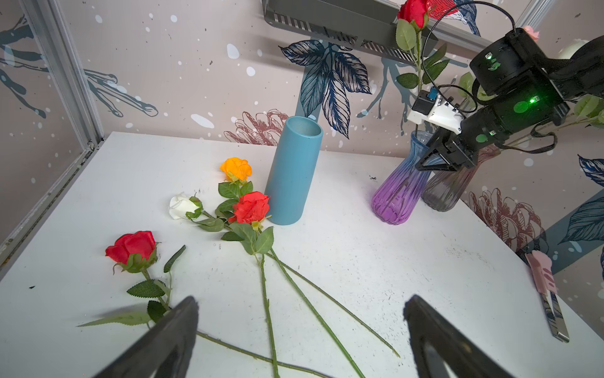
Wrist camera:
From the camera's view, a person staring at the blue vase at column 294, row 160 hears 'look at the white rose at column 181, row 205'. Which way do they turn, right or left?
left

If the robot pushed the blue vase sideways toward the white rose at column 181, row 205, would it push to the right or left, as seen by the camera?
left

